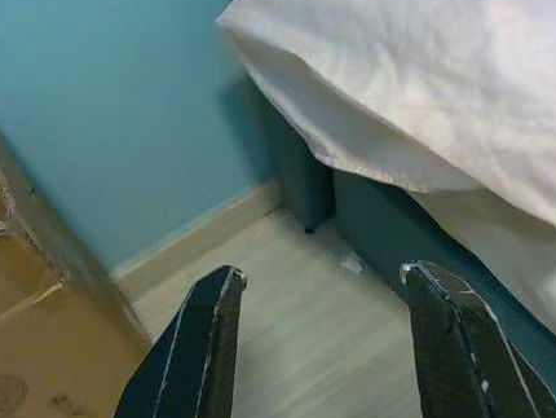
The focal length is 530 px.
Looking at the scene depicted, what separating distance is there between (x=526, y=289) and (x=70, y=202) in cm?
53.5

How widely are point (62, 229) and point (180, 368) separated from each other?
0.575m

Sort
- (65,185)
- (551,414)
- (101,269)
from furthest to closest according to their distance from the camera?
(101,269) → (65,185) → (551,414)

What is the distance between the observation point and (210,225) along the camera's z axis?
0.860 meters

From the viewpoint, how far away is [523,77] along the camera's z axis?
31.4cm

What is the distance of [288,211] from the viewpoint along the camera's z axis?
2.960 ft

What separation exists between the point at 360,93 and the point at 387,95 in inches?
0.81

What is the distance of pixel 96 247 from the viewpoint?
758mm

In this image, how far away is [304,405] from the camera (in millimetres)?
711

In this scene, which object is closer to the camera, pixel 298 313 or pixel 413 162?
pixel 413 162

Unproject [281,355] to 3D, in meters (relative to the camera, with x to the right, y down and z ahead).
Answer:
(0.006, 0.211, 0.762)

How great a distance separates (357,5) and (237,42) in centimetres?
14.3

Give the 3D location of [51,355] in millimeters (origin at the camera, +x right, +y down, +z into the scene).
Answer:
(-214, 139, 503)

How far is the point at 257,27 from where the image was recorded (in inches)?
17.96

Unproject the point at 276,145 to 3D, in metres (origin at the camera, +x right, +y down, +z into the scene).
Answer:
(-0.001, -0.090, 0.765)

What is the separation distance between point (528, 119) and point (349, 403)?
1.658 ft

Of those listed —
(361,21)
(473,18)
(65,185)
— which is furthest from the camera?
(65,185)

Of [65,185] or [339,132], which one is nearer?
[339,132]

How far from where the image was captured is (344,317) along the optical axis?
78.2 centimetres

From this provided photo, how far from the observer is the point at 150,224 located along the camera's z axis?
792 mm

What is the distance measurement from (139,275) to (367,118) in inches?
21.82

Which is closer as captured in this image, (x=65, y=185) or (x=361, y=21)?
(x=361, y=21)

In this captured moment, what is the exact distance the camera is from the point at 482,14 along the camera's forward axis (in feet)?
1.091
